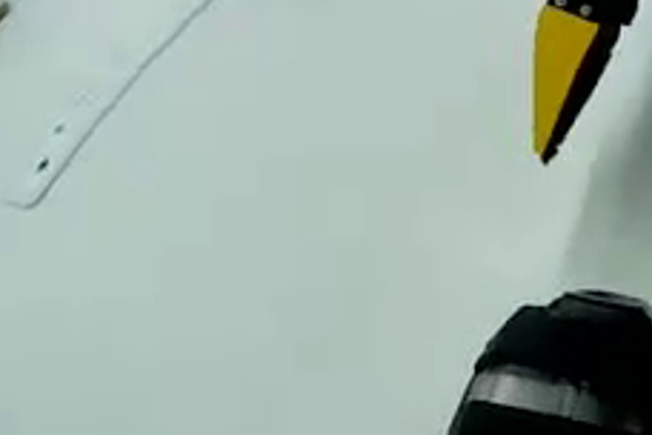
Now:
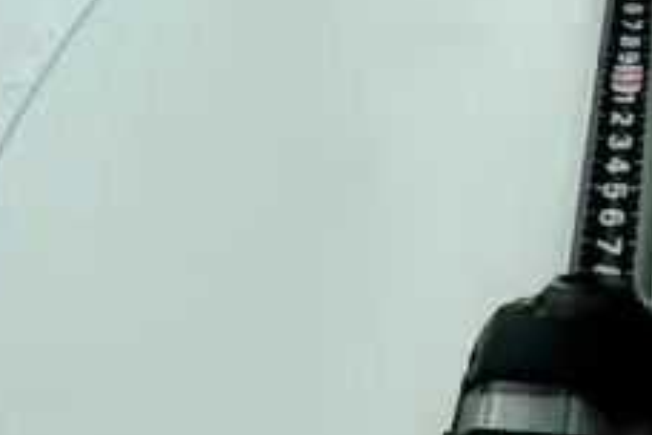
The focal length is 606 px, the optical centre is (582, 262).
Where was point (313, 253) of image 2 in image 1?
[369, 272]
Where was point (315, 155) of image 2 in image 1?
[381, 187]
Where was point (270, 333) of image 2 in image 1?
[320, 339]
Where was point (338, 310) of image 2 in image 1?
[387, 324]
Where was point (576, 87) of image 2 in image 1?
[625, 146]
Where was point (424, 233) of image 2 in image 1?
[474, 263]
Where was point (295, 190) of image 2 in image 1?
[359, 215]
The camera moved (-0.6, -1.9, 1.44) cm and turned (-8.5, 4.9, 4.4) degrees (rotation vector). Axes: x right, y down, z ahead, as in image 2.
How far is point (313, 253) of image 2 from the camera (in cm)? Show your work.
In image 1: (369, 272)
Lens distortion: too large to triangulate
Depth by eye ≈ 20.8 cm
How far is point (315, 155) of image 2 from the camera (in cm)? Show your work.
In image 1: (381, 187)
Lens distortion: too large to triangulate
Depth by eye ≈ 22.8 cm
